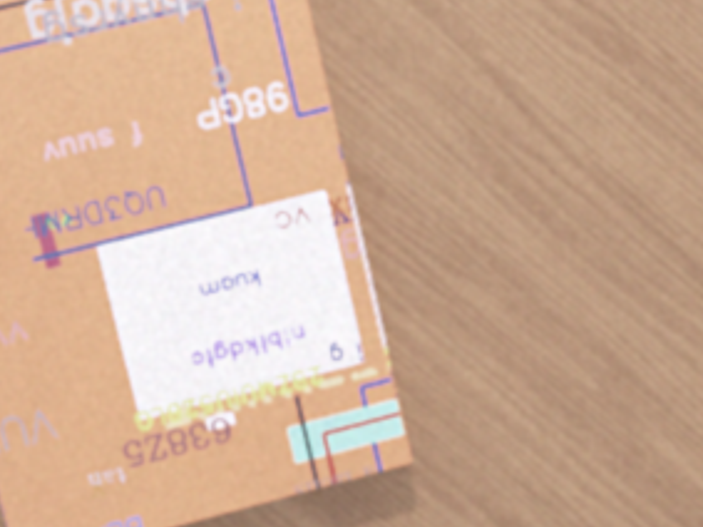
(1) Give me the range from the camera to the book at pixel (x=140, y=215). A rough figure will do.
Solution: About 33 cm
(2) Give me the range from the camera to point (x=170, y=431). A rough figure will do.
Solution: About 34 cm
(3) Give me the range from the camera to point (x=515, y=259). A rough figure will do.
Solution: About 38 cm
(4) Give me the range from the camera to point (x=108, y=85). A rough figure will do.
Solution: About 32 cm
(5) Give me the range from the camera to point (x=177, y=68). A rough figure will do.
Solution: About 33 cm
(6) Give me the range from the camera to point (x=493, y=359). A rough figure will do.
Solution: About 38 cm
